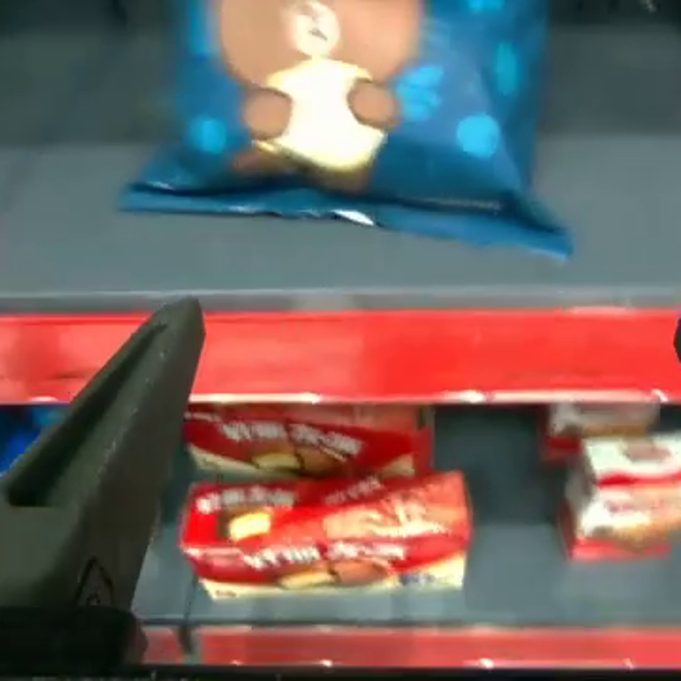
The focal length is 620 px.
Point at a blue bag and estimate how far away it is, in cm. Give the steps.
Location: (358, 101)
Edges: (180, 87), (535, 126)
Size in pixels = √((535 − 180)² + (126 − 87)²) = 357 px
Physical size ≈ 15.5 cm
Depth = focal length × physical size / size in pixels = 620 × 15.5 / 357 = 26.9 cm
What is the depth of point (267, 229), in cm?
28.9
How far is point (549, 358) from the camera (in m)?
0.260
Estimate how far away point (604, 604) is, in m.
0.588
